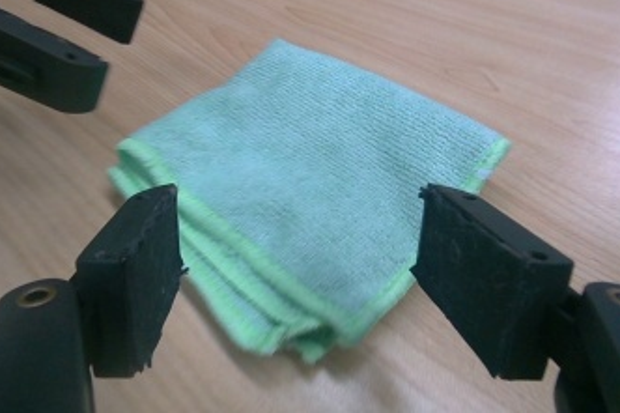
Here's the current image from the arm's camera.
Q: For my lab report, what is the width of the towel? No need to be exact.
A: Roughly 0.12 m.
